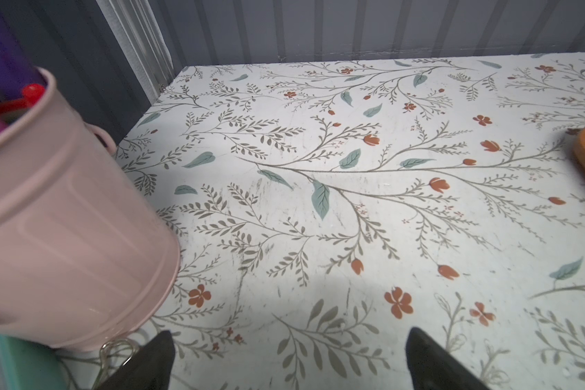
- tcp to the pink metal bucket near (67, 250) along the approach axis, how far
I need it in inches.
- Approximately 1.0 in
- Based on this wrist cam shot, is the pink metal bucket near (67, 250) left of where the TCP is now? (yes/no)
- Yes
